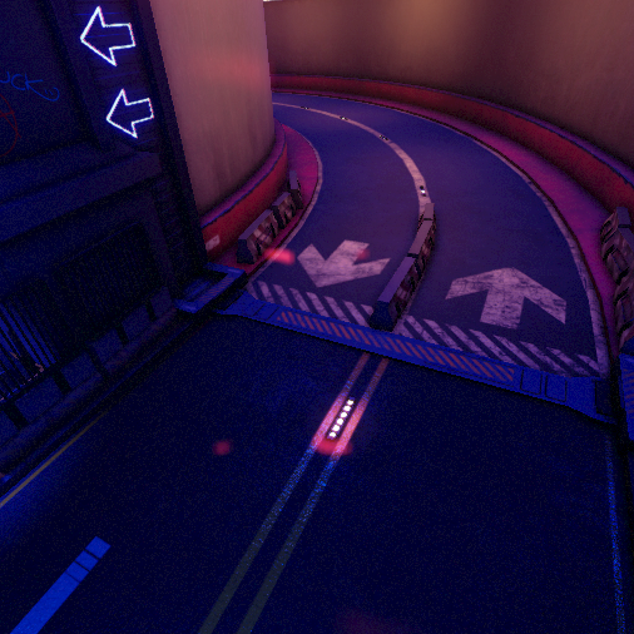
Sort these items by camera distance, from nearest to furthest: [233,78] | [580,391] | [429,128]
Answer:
[580,391] → [233,78] → [429,128]

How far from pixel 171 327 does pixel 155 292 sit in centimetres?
103

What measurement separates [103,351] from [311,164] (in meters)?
16.8

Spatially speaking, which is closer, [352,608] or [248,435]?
[352,608]

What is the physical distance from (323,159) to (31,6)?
17257 millimetres

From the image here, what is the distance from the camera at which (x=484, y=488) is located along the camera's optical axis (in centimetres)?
688

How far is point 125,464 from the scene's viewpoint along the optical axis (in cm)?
743

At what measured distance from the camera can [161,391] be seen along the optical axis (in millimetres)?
8960

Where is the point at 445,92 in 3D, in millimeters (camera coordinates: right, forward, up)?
(9433, 31023, 16569)

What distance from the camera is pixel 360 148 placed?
24.9 meters

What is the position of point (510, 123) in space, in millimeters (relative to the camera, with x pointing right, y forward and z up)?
(11187, 24390, 11175)

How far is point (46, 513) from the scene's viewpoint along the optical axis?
21.9 ft

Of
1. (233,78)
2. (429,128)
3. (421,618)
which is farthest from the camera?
(429,128)

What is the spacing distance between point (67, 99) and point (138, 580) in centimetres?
911

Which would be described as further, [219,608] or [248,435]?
[248,435]

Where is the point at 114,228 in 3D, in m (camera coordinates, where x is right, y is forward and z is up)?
(-4.78, 9.38, 2.06)

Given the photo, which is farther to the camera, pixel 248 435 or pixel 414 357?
pixel 414 357

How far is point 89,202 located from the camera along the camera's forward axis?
8375 mm

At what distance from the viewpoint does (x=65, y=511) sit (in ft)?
21.9

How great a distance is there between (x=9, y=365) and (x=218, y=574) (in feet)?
22.4

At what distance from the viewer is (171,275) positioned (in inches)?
447

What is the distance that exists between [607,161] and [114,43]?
1732 cm

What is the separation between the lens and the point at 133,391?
29.5 ft
